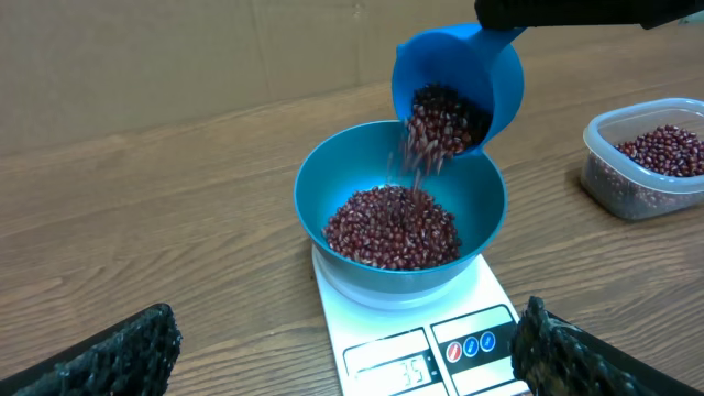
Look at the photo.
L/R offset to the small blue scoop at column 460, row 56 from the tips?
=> right: 66 mm
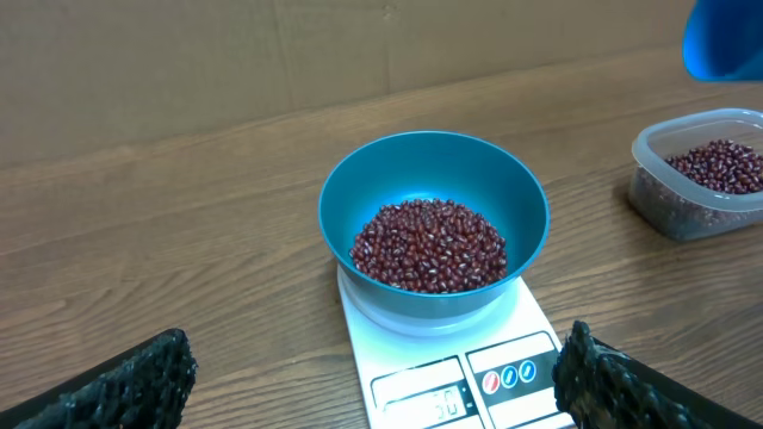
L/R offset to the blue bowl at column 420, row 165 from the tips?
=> right: 35 mm
